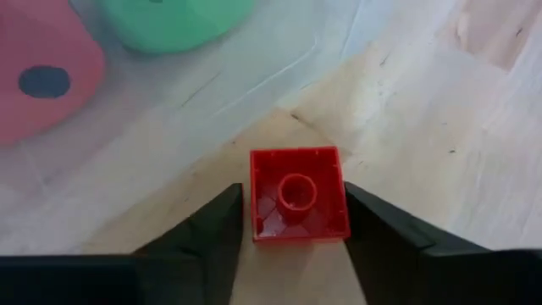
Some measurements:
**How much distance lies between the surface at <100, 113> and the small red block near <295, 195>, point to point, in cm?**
10.4 centimetres

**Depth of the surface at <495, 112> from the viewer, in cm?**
13.5 centimetres

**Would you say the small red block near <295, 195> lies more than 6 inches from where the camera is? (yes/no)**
No

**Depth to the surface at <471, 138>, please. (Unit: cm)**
12.8 centimetres

